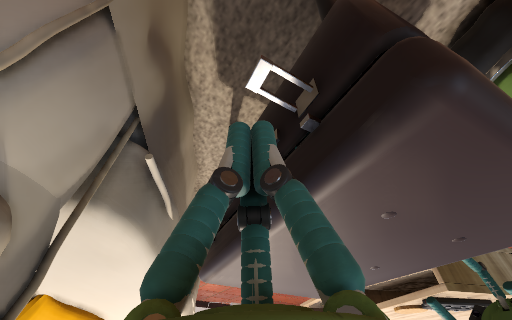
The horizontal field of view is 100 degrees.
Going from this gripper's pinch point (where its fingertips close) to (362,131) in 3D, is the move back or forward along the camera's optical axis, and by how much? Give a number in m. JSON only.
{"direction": "forward", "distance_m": 0.024}

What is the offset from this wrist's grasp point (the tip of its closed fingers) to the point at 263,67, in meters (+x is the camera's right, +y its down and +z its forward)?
(0.010, -0.080, 0.080)

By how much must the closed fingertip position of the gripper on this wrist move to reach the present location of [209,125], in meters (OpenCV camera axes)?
(-0.152, -0.105, 0.592)

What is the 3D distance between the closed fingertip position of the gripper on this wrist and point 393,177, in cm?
11.9

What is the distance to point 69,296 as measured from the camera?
1.935 ft

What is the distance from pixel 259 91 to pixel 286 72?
3.4 centimetres

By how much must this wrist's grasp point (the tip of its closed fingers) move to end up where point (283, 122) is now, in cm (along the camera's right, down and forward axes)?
(3.8, -3.9, 15.0)

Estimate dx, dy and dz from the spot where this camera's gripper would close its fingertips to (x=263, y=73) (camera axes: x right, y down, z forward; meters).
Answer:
(0.010, -0.076, 0.084)

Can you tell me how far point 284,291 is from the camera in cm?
45.1

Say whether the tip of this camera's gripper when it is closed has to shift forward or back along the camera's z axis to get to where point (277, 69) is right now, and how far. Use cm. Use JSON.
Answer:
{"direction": "forward", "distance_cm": 8.2}

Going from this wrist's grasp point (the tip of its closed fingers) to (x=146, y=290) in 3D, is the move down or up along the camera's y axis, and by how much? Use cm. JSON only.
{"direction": "down", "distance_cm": 4.3}

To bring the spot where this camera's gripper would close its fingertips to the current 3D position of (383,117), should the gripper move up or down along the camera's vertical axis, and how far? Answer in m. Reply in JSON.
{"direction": "up", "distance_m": 0.019}

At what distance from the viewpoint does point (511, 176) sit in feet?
0.548

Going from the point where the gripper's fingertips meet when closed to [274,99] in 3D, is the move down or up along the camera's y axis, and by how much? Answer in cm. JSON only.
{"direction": "up", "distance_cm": 5.6}

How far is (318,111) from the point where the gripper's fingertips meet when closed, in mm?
115

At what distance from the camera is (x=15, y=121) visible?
0.156 m

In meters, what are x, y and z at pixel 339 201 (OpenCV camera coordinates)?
(0.075, 0.037, 0.197)

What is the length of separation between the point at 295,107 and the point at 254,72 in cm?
5.9

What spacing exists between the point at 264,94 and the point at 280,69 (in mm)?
31

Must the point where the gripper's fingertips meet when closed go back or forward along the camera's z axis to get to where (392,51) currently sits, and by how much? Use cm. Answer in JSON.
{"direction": "forward", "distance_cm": 2.2}
